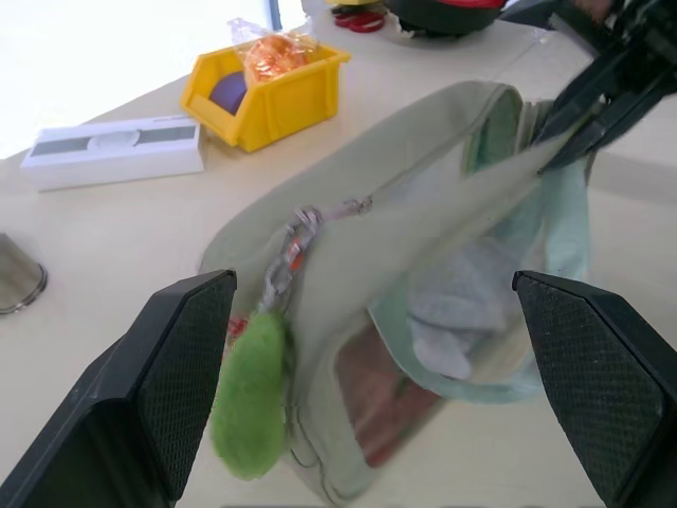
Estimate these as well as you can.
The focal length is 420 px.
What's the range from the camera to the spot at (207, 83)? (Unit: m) 0.504 m
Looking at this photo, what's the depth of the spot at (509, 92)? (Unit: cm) 23.5 cm
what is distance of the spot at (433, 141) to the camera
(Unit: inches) 9.5 in
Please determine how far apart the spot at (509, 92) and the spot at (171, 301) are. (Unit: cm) 22.8 cm
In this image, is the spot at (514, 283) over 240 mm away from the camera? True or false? false
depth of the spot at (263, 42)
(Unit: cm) 47.6 cm
